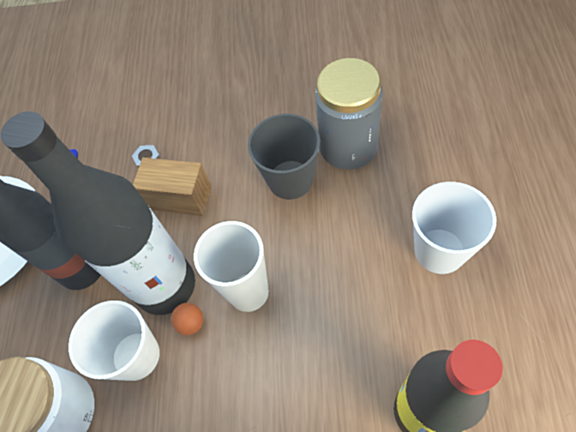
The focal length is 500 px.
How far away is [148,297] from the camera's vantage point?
1.732ft

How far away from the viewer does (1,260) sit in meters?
0.634

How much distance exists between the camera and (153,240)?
470 millimetres

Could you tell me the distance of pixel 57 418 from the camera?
1.541 ft

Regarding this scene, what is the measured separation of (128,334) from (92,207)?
0.223 meters

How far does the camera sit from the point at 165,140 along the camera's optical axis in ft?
2.304

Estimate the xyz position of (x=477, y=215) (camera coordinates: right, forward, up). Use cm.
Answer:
(20.1, 53.6, 0.1)

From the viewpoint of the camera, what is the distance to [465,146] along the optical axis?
649 mm

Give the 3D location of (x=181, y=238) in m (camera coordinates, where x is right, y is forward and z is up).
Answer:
(-0.133, 0.627, -0.028)

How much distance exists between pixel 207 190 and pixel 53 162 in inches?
11.62

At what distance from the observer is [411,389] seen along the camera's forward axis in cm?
38.5

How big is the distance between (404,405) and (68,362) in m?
0.374

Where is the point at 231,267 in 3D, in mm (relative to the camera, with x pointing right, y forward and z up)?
(-64, 568, -58)

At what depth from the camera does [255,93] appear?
72.5 centimetres

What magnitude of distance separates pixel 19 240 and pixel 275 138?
0.305 meters

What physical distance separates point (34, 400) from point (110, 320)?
0.349ft

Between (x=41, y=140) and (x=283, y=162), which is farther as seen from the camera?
(x=283, y=162)

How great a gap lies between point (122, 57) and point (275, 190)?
14.43 inches

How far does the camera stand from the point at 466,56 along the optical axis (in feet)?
2.357
